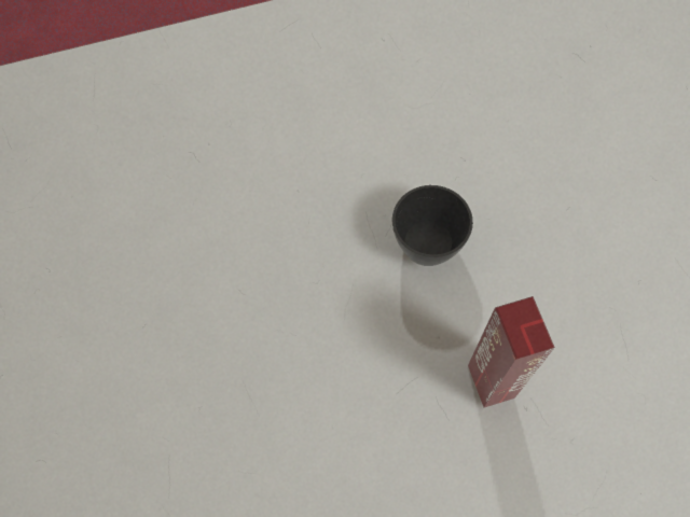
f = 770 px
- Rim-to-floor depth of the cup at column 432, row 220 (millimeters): 29
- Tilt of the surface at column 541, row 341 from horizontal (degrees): 0
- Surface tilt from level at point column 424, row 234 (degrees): 0
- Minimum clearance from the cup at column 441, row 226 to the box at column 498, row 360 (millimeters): 55
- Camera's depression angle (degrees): 67
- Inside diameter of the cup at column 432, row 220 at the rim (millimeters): 42
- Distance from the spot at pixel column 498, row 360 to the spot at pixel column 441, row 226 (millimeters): 122
